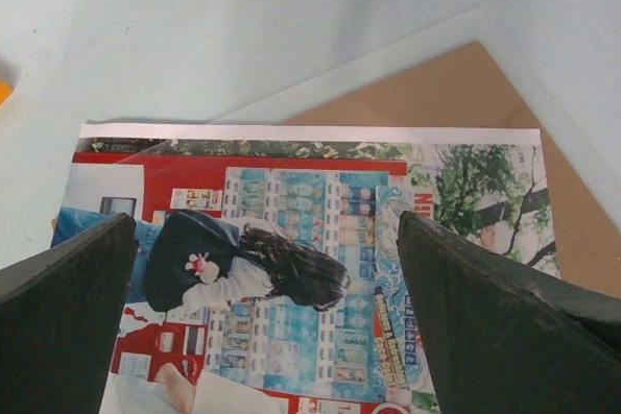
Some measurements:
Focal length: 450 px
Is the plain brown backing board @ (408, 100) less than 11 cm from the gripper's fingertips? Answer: no
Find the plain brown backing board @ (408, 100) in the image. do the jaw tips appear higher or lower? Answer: lower
